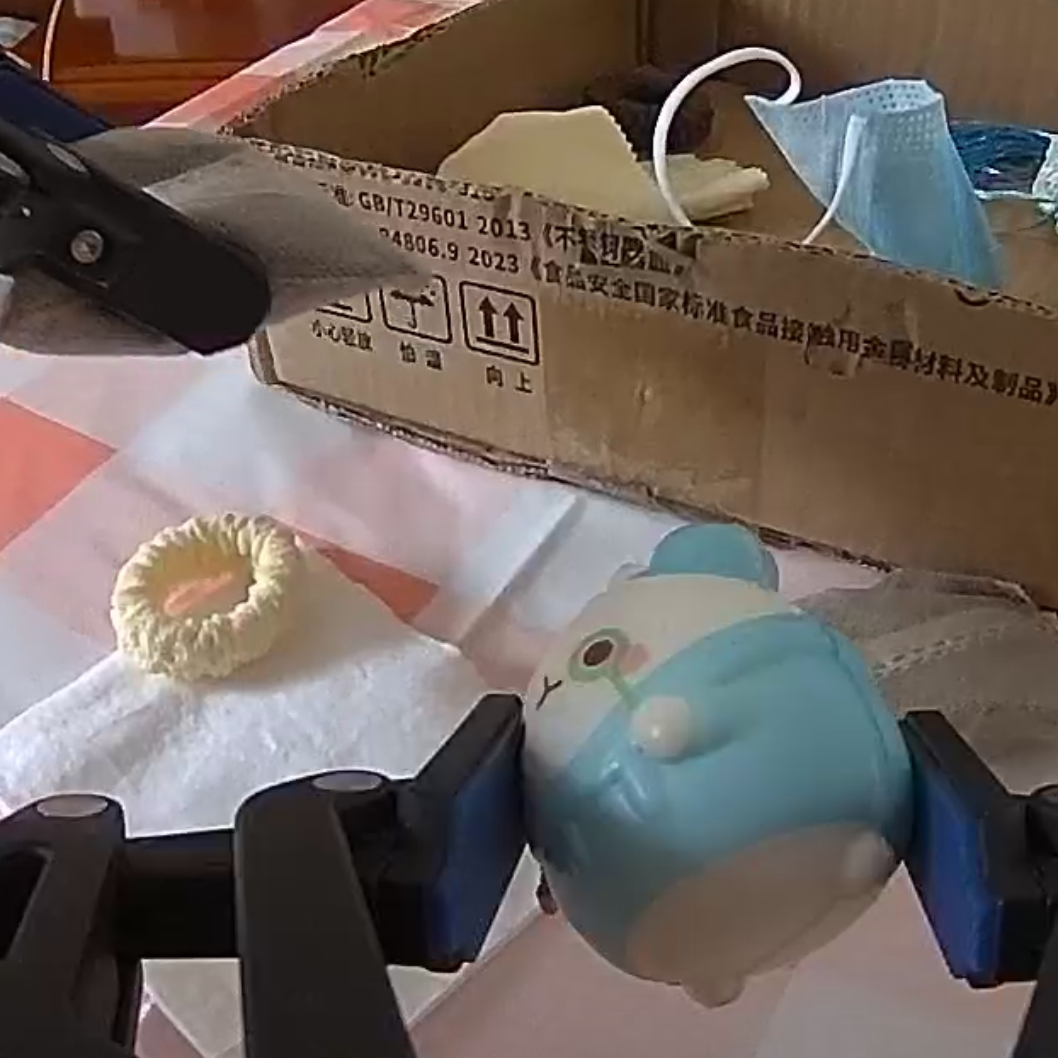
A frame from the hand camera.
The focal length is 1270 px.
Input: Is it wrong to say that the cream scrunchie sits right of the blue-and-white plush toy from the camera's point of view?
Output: yes
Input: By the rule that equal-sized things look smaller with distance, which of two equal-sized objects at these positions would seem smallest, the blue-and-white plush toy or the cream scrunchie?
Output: the cream scrunchie
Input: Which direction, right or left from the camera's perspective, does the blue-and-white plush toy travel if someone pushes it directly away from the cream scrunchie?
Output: right
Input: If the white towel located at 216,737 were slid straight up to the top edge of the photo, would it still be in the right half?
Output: no
